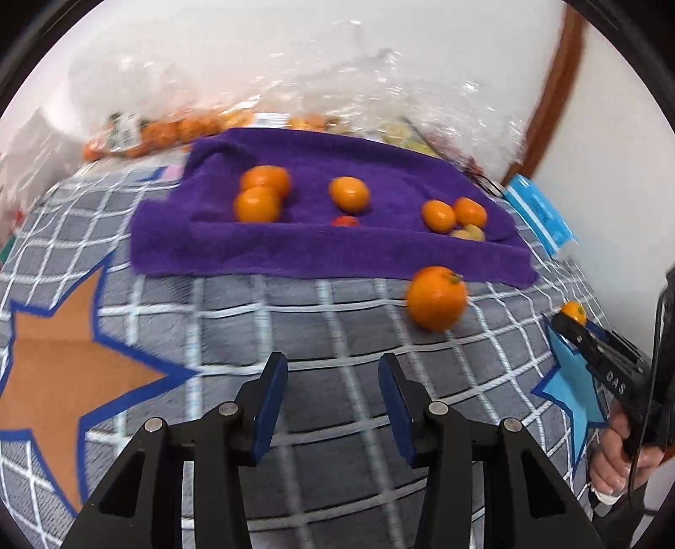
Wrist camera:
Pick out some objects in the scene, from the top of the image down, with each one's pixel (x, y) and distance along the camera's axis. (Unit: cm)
- orange fruit: [317, 122]; 33.0 cm
- orange fruit: [210, 122]; 30.5 cm
- orange fruit: [299, 123]; 31.2 cm
- orange fruit: [190, 129]; 28.0 cm
- orange fruit: [161, 136]; 25.5 cm
- orange fruit: [276, 178]; 19.4 cm
- orange fruit: [351, 195]; 21.3 cm
- orange fruit: [261, 204]; 17.1 cm
- orange fruit: [467, 211]; 24.9 cm
- orange fruit: [439, 217]; 23.3 cm
- orange fruit: [343, 221]; 18.7 cm
- blue packet: [552, 230]; 30.2 cm
- purple towel: [194, 231]; 13.0 cm
- yellow-green fruit: [476, 233]; 23.3 cm
- orange fruit: [436, 297]; 15.3 cm

